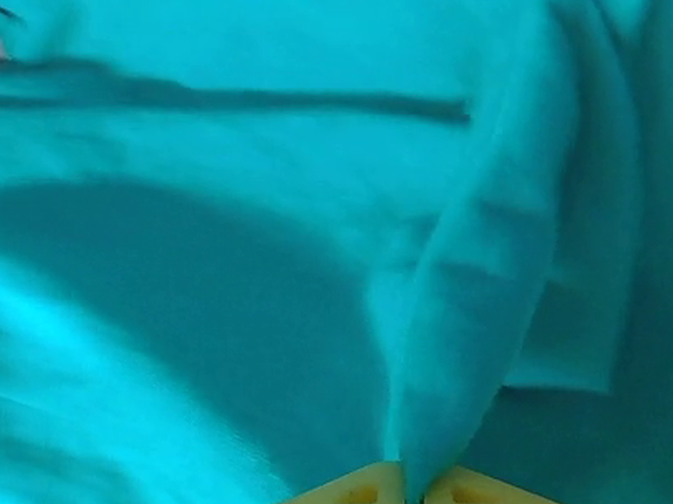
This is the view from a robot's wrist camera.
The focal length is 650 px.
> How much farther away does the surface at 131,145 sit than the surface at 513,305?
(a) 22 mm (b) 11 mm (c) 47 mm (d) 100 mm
d
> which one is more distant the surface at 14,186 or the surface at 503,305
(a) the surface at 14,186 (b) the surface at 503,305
a
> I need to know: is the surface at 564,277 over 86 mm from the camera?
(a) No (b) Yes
b
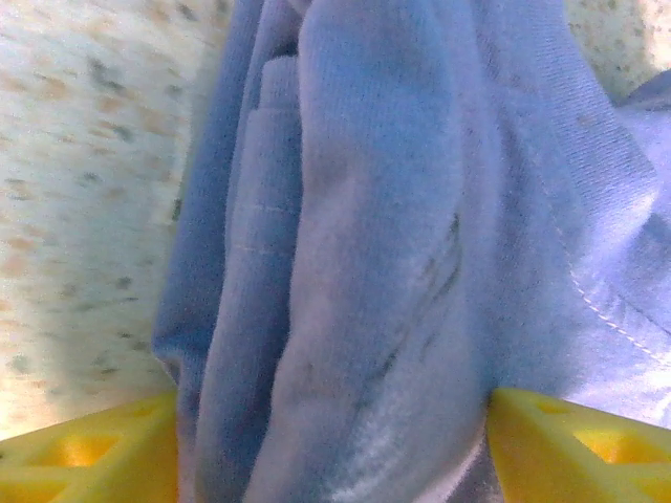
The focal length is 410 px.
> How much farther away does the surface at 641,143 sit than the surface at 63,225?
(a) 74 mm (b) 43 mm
b
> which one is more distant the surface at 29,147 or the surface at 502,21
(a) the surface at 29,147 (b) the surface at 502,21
b
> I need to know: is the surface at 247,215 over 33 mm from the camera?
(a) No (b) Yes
b
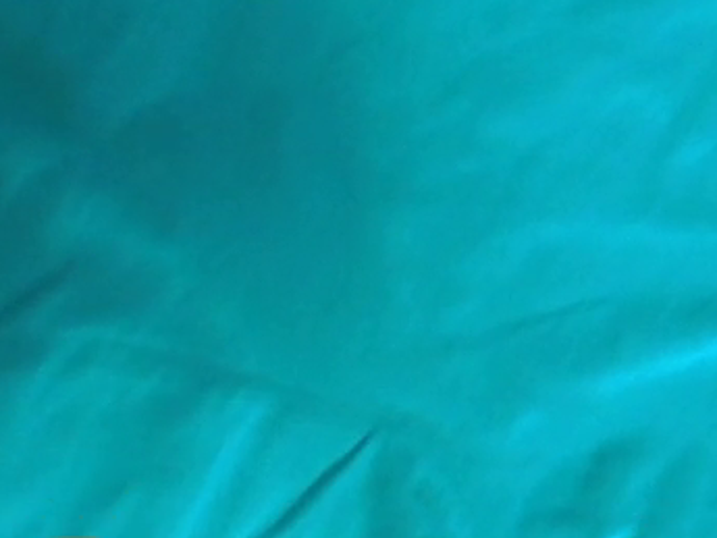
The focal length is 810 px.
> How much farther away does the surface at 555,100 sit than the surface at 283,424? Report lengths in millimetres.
26 mm.
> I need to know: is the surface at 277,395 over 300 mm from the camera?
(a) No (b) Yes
a
